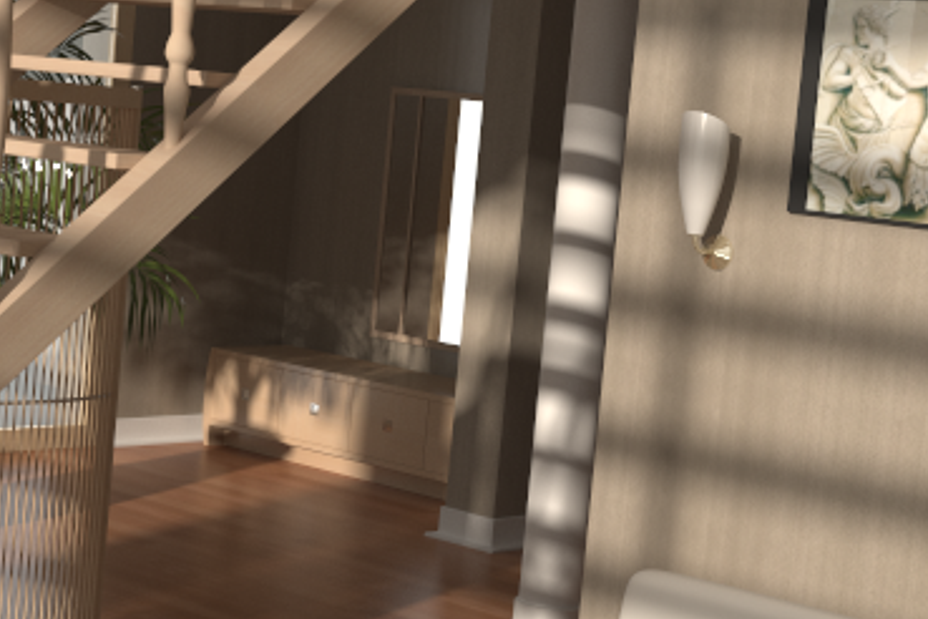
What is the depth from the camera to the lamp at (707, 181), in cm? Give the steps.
Edges: (713, 115), (706, 265)
True size across the line of sight ~ 33.8 cm
Size in the image = sqrt((713 - 706)**2 + (265 - 115)**2) = 150 px
Focal length ~ 2230 px
Depth = focal length * true size / size in the image = 2230 * 33.8 / 150 = 502.5 cm
